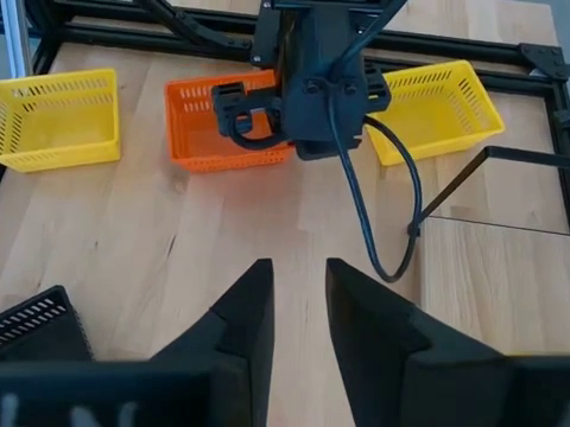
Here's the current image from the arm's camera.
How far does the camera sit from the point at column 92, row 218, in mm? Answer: I'd say 461 mm.
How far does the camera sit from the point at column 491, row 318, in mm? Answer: I'd say 405 mm.
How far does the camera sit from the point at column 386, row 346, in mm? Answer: I'd say 67 mm.
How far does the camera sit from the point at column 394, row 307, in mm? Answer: I'd say 75 mm.
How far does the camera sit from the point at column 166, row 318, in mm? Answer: I'd say 421 mm.
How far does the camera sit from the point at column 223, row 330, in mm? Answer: I'd say 63 mm.
